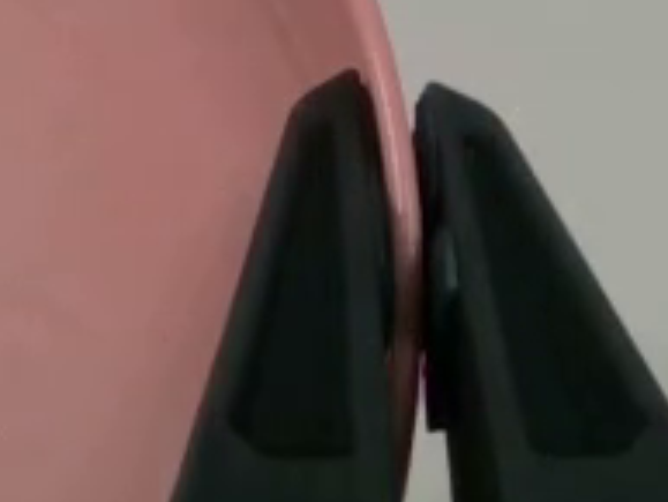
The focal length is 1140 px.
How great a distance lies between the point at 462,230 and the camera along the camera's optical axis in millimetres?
97

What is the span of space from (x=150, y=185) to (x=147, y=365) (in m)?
0.02

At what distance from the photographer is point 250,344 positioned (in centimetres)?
8.6

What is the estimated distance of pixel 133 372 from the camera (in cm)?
14.2

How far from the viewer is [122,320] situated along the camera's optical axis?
0.472 ft

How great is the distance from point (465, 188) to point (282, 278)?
0.02 meters

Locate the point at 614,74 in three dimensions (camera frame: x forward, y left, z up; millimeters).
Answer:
(465, -115, 74)

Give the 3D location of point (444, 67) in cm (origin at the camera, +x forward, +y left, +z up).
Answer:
(48.1, -4.6, 7.9)

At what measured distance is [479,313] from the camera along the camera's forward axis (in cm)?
9.0

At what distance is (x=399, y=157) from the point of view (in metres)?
0.11

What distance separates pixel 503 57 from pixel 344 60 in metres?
0.38

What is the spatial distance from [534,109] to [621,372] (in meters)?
0.38

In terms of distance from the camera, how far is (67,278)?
0.489 feet

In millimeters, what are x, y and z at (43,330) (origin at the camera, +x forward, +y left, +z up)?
(150, 39, -10)

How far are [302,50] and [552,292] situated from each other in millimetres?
49

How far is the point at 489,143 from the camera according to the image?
4.13 inches

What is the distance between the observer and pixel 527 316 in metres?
0.09
